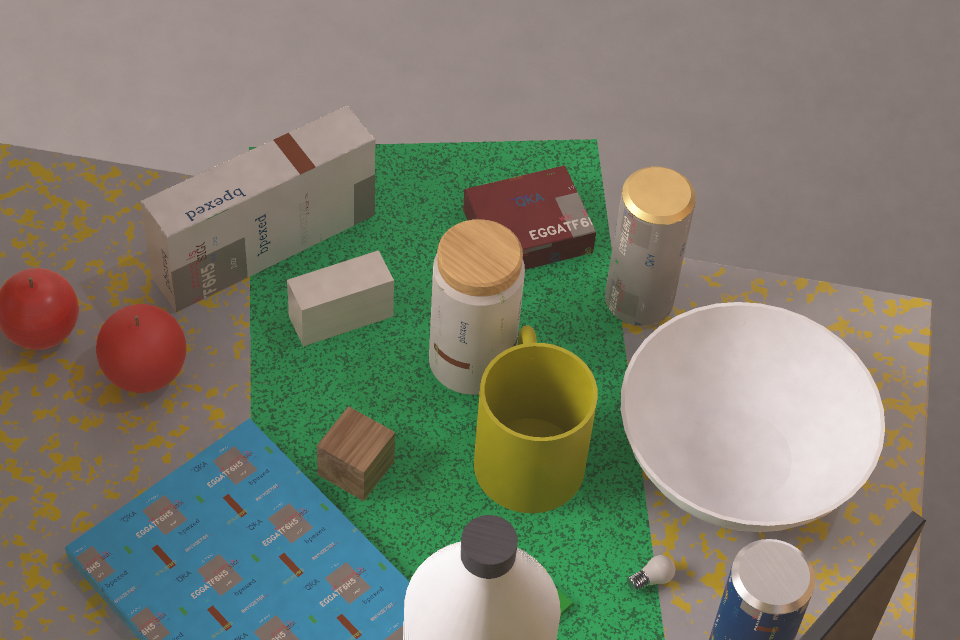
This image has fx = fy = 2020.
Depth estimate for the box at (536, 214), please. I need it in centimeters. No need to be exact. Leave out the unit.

156

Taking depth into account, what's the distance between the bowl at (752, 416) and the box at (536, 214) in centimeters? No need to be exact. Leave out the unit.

23

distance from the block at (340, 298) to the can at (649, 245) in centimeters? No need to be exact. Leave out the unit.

23

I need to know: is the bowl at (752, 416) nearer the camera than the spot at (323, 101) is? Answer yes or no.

Yes.

